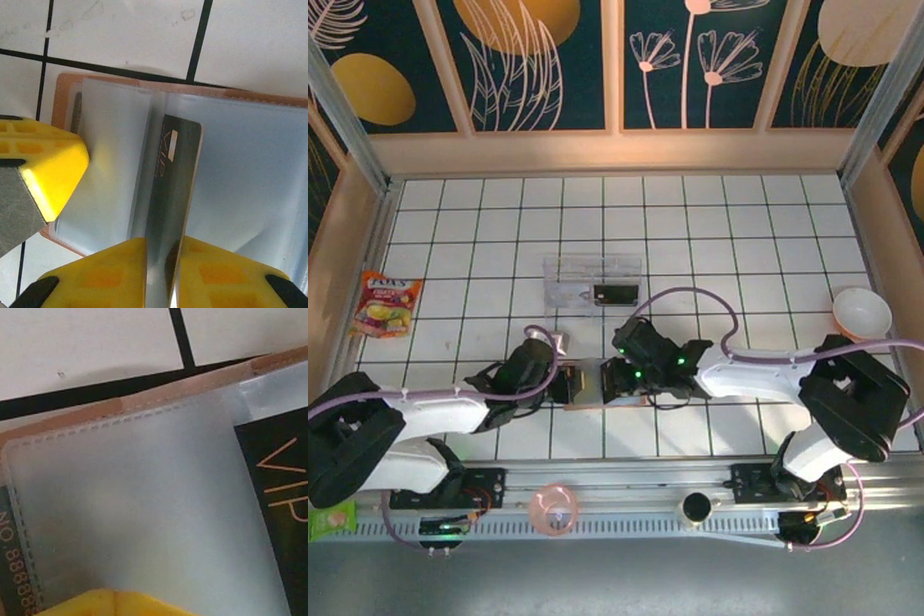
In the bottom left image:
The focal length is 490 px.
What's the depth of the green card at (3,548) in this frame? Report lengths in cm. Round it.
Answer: 9cm
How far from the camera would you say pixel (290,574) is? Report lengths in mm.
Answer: 117mm
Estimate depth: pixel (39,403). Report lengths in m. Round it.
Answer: 0.10m
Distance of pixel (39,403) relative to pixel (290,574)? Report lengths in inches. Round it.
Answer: 3in
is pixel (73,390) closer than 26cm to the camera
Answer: Yes
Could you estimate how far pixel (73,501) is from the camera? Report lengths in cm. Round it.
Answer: 10cm
